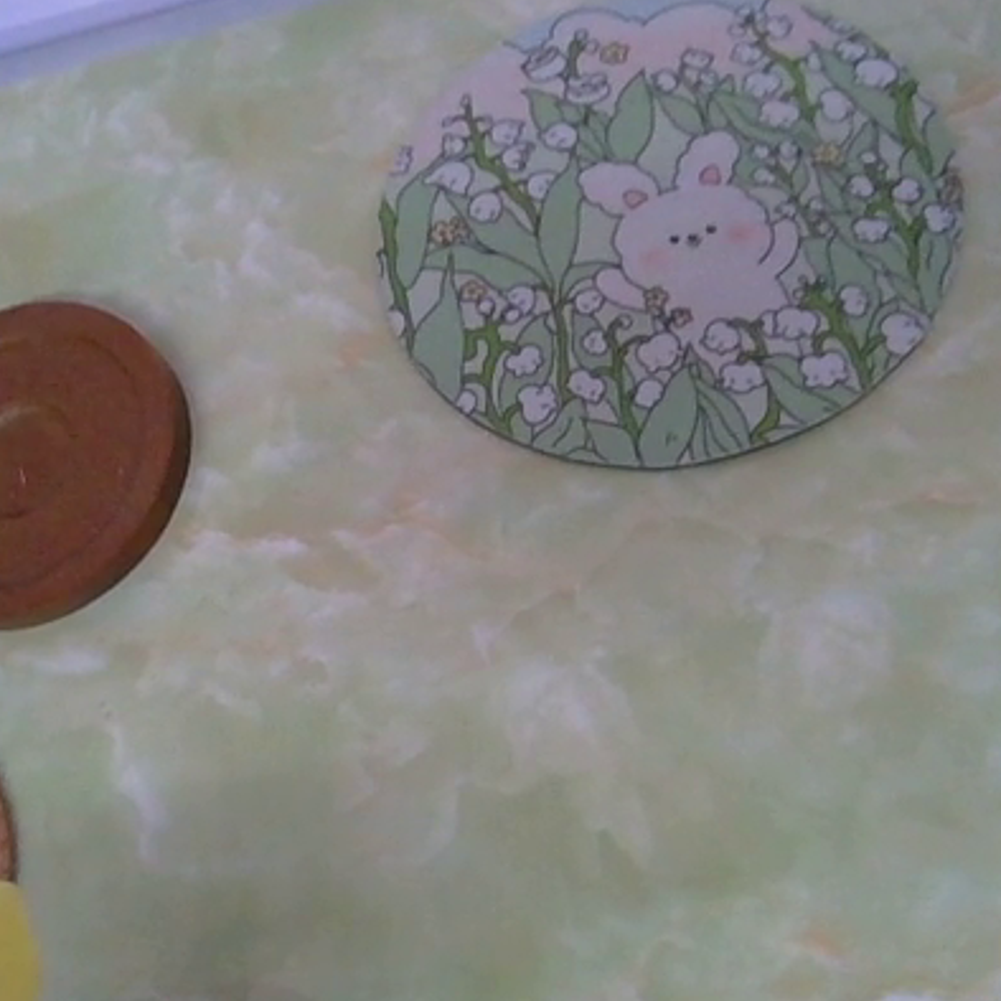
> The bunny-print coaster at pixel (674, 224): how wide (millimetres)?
Probably around 180mm.
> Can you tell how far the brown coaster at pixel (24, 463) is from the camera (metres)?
Roughly 0.311m.
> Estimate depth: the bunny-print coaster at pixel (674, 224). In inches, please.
Close to 12.2in.
